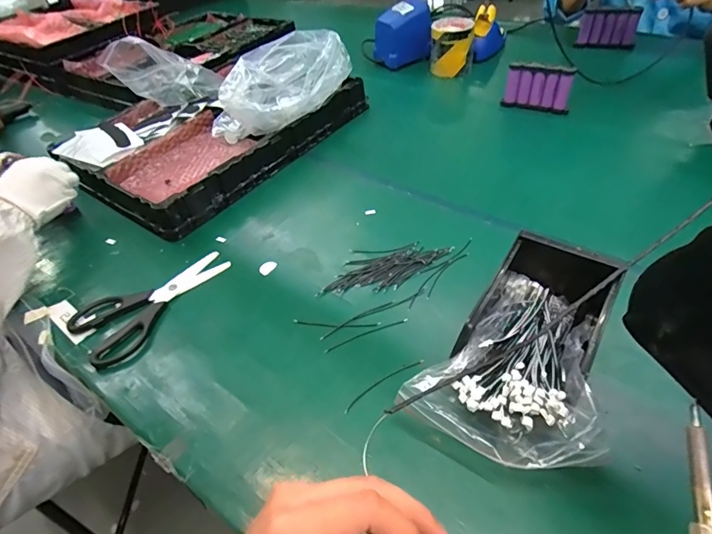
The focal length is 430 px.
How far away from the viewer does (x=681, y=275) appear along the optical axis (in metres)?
0.257

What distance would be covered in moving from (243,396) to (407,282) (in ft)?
0.754

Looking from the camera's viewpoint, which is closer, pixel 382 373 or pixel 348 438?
pixel 348 438

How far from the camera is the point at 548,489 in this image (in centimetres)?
35.1

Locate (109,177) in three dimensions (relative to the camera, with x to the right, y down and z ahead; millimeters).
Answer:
(-392, -142, 676)

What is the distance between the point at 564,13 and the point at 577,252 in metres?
1.044

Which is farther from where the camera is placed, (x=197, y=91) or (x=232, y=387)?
(x=197, y=91)

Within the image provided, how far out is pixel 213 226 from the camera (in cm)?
63.7

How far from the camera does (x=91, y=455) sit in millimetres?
652

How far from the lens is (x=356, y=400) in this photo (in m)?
0.413

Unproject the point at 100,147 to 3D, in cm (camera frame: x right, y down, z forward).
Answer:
(-44.8, -21.0, 74.5)

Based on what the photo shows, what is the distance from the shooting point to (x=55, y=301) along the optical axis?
546 millimetres

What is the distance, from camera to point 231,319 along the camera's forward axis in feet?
1.651

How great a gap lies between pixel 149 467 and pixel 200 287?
34.52 inches

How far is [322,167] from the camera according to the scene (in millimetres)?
731

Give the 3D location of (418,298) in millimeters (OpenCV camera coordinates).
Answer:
(74, 37, 505)

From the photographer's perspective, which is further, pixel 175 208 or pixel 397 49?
pixel 397 49

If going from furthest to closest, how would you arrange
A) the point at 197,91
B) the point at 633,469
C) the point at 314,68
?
the point at 197,91, the point at 314,68, the point at 633,469

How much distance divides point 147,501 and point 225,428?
0.966 metres

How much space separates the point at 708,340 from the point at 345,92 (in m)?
0.694

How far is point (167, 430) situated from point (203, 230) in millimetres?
307

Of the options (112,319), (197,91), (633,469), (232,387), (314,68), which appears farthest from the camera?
(197,91)

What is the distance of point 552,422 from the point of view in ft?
1.066
